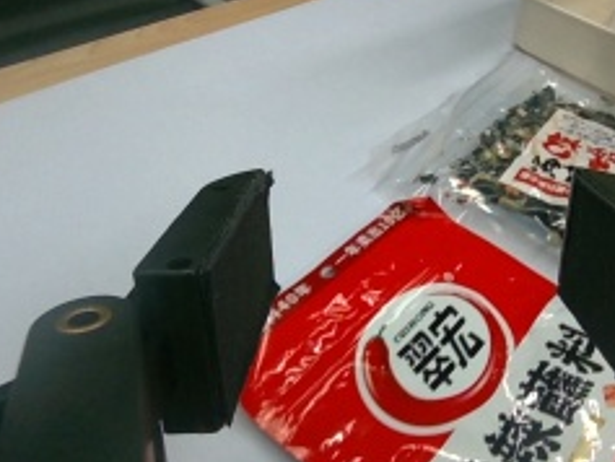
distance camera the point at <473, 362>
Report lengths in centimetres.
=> 25.0
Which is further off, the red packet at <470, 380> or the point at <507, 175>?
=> point at <507, 175>
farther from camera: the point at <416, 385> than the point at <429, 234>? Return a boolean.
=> False
